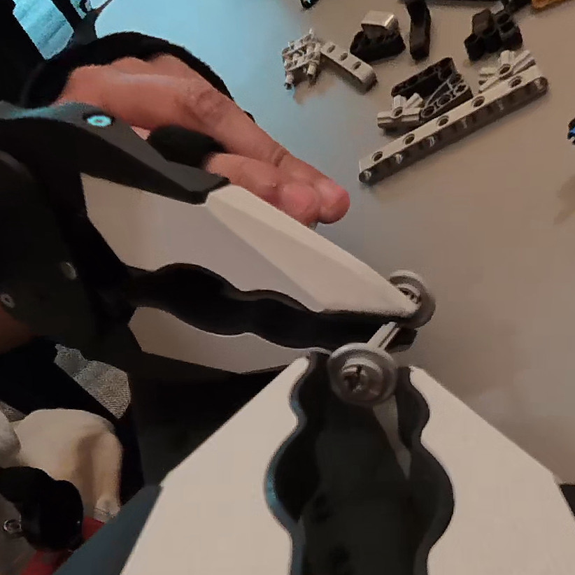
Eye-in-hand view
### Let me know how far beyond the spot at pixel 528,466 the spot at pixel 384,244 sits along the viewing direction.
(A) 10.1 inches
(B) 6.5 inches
(B) 6.5 inches

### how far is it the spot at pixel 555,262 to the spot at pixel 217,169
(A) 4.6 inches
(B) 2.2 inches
(A) 4.6 inches

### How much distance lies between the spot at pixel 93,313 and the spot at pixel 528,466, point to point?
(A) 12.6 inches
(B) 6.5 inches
(B) 6.5 inches

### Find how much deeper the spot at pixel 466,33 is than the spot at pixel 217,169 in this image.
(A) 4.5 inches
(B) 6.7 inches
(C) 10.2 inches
(A) 4.5 inches

